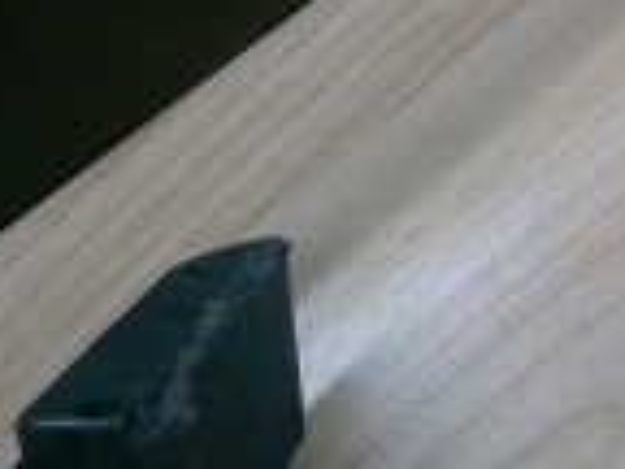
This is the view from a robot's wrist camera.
The depth of the point at <401, 89> is 129 millimeters.
The nearer to the camera, of the point at <397, 419> and the point at <45, 227>, is the point at <397, 419>.
In camera coordinates, the point at <271, 67> has a depth of 134 millimeters.
The image puts the point at <67, 62> at a depth of 119 millimeters.
The distance between the lens and the point at <449, 175> is 120 millimeters.
The camera's distance to the point at <28, 75> comes out to 117 millimeters.
As the crow flies, the point at <449, 175> to the point at <67, 62> is 45 millimeters.
